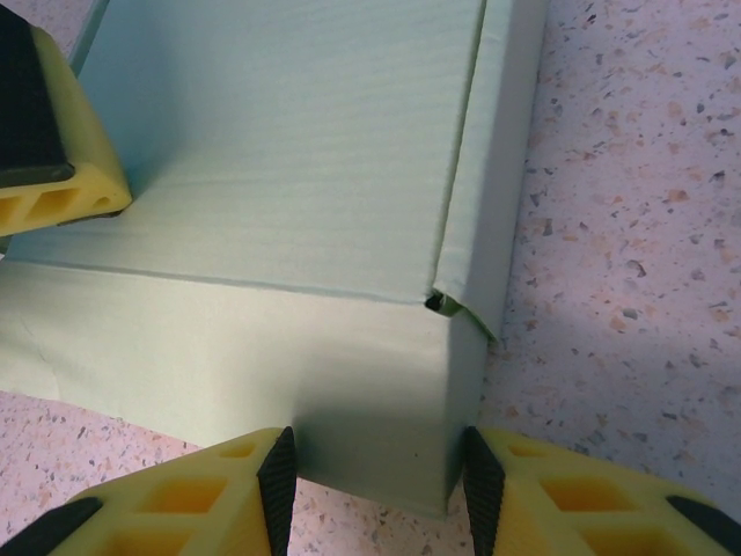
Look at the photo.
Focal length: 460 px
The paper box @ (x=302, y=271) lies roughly 4.0 centimeters from the fingertips.
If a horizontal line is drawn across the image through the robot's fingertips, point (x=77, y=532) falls below it.
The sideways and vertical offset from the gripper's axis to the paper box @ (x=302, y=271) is 1.6 centimeters left and 3.2 centimeters up.
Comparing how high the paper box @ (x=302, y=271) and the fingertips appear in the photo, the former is higher.
